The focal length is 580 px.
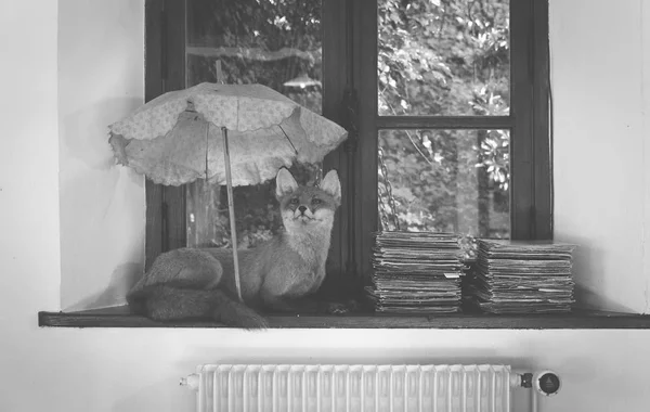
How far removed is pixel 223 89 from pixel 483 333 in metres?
1.39

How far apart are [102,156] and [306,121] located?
931mm

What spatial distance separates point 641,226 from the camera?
227 centimetres

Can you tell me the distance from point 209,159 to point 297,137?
1.32 ft

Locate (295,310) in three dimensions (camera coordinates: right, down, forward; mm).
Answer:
(-121, 425, 2373)

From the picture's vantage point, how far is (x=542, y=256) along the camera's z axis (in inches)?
93.0

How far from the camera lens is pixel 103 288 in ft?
8.23

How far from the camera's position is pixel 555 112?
8.82ft

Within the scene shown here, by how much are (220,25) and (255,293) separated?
1.32 metres

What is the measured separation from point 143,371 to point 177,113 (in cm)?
105

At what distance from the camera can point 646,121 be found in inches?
88.5

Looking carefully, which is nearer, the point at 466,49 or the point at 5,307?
the point at 5,307

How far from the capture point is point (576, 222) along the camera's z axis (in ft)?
8.39

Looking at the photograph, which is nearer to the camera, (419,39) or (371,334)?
(371,334)

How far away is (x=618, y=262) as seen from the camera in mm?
2355

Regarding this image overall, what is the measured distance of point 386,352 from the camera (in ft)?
7.61

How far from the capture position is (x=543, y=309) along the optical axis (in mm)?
2324

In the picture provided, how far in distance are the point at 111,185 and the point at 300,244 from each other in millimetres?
879

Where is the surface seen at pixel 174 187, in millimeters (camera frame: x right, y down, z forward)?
(-715, -90, 2783)

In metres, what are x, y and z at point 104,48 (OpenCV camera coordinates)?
(-0.95, -0.68, 2.52)
